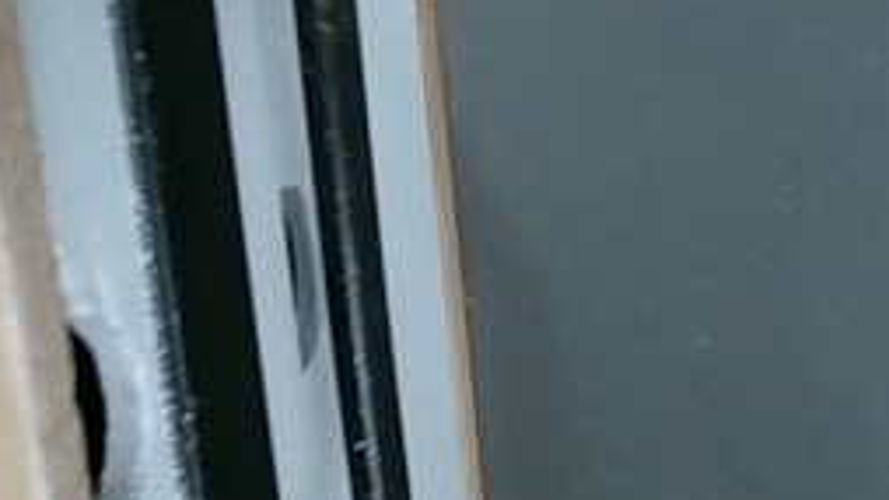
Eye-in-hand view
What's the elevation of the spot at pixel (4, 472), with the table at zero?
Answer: 21.2 centimeters.
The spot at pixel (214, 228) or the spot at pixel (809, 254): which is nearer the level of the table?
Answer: The spot at pixel (809, 254).
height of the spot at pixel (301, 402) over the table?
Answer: 13.2 centimeters.
